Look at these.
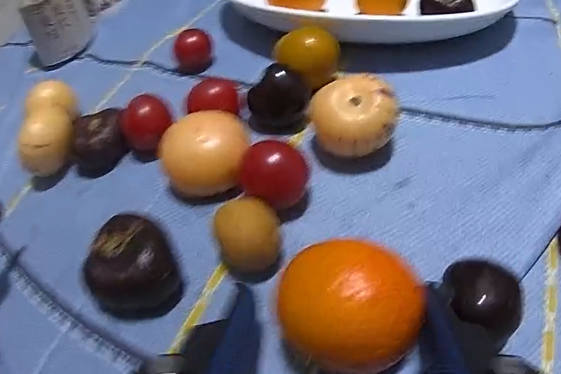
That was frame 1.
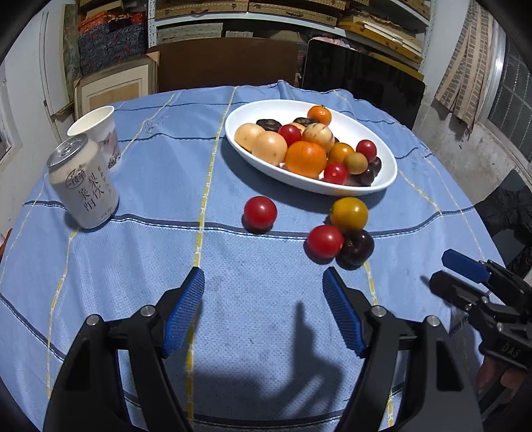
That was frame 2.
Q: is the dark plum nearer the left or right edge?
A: right
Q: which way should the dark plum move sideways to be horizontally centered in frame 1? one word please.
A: left
